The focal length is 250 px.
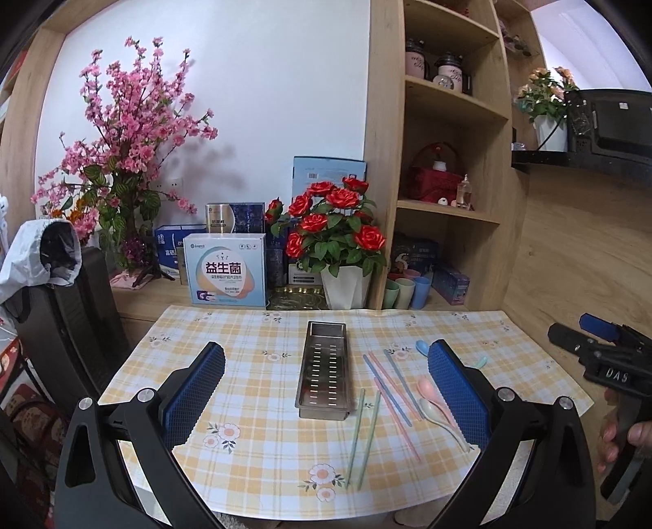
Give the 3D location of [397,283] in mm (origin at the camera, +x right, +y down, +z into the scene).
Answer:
(244, 42, 809)

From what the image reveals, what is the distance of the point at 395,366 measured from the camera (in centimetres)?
54.0

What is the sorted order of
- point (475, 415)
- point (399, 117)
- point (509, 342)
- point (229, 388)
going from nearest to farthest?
point (475, 415) → point (229, 388) → point (399, 117) → point (509, 342)

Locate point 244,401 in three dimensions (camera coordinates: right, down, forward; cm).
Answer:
(-15.2, 25.1, 41.6)

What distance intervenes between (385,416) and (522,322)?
26.41 inches

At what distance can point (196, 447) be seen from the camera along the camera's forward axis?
11.66 inches

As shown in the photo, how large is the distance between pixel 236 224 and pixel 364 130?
2.043ft

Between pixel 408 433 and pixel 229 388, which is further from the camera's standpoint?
pixel 229 388

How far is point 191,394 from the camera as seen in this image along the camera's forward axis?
0.08 meters

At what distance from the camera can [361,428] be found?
378 millimetres

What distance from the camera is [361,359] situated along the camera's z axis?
56.6 cm

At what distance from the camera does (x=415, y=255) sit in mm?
1003

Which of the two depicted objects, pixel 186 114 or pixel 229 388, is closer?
pixel 229 388

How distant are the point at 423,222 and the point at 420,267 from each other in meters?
0.20

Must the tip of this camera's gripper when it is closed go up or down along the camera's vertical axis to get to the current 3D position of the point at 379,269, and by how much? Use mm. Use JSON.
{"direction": "up", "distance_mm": 36}

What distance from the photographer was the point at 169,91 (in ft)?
2.38

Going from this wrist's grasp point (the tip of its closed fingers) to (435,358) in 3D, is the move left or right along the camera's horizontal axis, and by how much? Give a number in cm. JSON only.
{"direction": "right", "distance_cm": 5.3}

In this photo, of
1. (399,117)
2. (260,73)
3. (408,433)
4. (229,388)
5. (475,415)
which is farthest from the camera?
(260,73)

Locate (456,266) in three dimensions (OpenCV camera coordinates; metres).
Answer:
(0.563, -0.016, 0.964)

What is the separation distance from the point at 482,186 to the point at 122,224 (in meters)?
1.43

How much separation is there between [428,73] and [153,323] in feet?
4.44

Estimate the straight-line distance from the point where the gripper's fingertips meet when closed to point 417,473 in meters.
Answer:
0.36

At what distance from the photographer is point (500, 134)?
0.62 metres

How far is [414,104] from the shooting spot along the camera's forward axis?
71.1 cm

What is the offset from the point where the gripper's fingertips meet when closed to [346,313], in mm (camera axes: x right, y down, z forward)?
(69, 96, 622)

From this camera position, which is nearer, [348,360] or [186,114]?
[348,360]

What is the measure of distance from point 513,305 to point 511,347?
233mm
